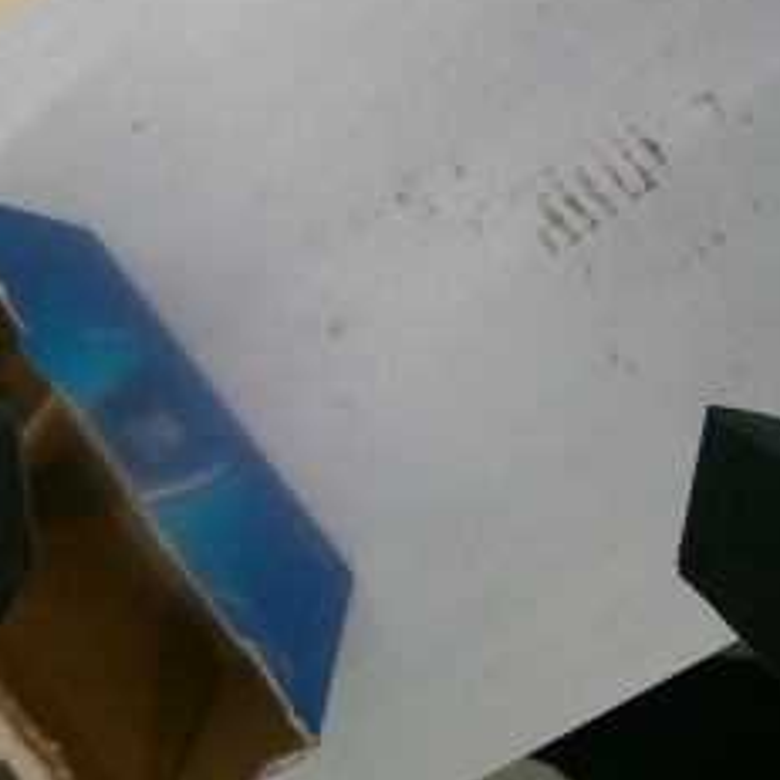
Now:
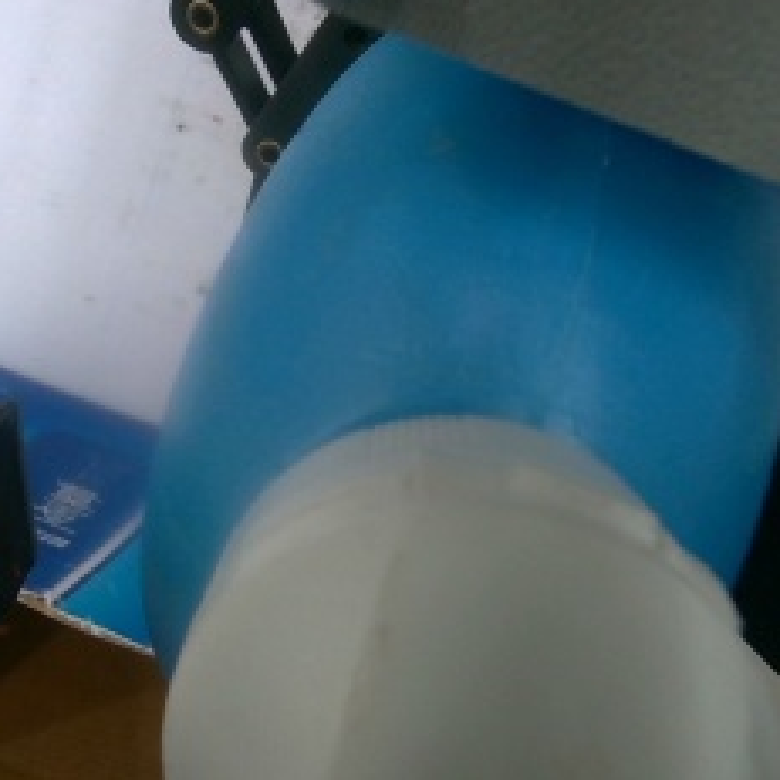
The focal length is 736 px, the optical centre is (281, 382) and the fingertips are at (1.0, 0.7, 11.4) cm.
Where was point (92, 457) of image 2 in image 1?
[182, 403]
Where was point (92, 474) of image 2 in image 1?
[181, 418]
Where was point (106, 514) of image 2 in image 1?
[188, 457]
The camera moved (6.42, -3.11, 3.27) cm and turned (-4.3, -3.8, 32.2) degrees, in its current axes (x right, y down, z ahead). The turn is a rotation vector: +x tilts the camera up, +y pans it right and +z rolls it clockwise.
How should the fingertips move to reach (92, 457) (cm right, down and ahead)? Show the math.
Same point in image 1: (182, 403)
Lens distortion: small
With the camera's turn undone = (182, 403) rotated by (4.3, 3.8, -32.2) degrees = (240, 386)
Disparity in x = 240 - 92 = 148 px
Pixels from centre = 240 - 281 = -41 px
Depth = (focal length · move right - pixels from centre · move ahead) / disparity = (736 · 6.42 - (-41) · 3.27) / 148 = (4725.12 - (-134.07)) / 148 = 4859.19 / 148 = 32.8 cm
Right of the camera = (x - centre x) · depth / focal length = (92 - 281) · 32.8 / 736 = -8.4 cm
Down from the camera = (y - centre y) · depth / focal length = (457 - 382) · 32.8 / 736 = 3.3 cm
Offset = (right, down, depth) - fingertips = (-8.4, 3.3, 32.8) - (1.0, 0.7, 11.4) = (-9.4, 2.6, 21.4) cm
Between the fingers? no
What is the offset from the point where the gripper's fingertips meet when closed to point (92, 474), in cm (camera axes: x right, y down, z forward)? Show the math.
Same point in image 1: (181, 418)
Lens distortion: small
With the camera's turn undone = (181, 418) rotated by (4.3, 3.8, -32.2) degrees = (247, 400)
Disparity in x = 247 - 92 = 155 px
Pixels from centre = 247 - 281 = -34 px
Depth = (focal length · move right - pixels from centre · move ahead) / disparity = (736 · 6.42 - (-34) · 3.27) / 155 = (4725.12 - (-111.18)) / 155 = 4836.3 / 155 = 31.2 cm
Right of the camera = (x - centre x) · depth / focal length = (92 - 281) · 31.2 / 736 = -8.0 cm
Down from the camera = (y - centre y) · depth / focal length = (474 - 382) · 31.2 / 736 = 3.9 cm
Offset = (right, down, depth) - fingertips = (-8.0, 3.9, 31.2) - (1.0, 0.7, 11.4) = (-9.0, 3.2, 19.8) cm
Between the fingers? no
